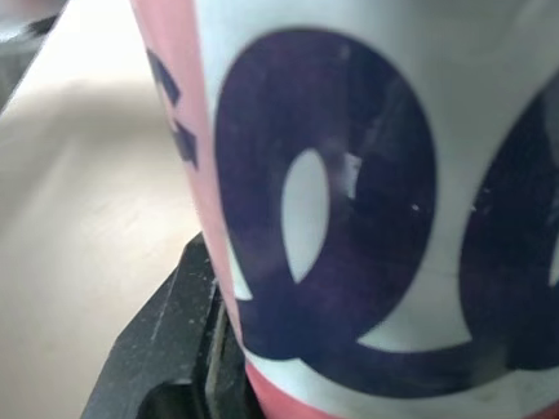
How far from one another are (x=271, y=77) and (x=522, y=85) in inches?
0.78

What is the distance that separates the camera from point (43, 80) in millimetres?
347

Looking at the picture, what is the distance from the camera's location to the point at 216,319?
66 millimetres

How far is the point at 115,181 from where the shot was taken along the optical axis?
0.826 ft

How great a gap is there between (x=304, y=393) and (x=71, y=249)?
0.188 meters

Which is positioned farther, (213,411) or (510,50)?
(213,411)

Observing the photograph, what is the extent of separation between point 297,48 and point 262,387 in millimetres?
40

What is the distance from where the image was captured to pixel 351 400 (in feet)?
0.178

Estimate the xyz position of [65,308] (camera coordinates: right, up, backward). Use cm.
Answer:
(-7.9, -3.7, -19.9)

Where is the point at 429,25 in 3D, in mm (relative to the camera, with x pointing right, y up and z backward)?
(11, 13, -34)

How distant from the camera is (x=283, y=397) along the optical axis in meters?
0.059

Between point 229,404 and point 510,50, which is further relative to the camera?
point 229,404

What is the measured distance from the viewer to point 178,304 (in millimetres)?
68

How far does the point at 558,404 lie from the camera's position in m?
0.057

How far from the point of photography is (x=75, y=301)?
0.201m

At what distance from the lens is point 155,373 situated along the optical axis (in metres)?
0.060

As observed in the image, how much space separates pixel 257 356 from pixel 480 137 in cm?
3.5

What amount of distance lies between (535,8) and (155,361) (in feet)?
0.174

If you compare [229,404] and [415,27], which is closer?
[415,27]

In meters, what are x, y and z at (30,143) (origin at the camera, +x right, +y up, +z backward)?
(-0.136, 0.036, -0.289)
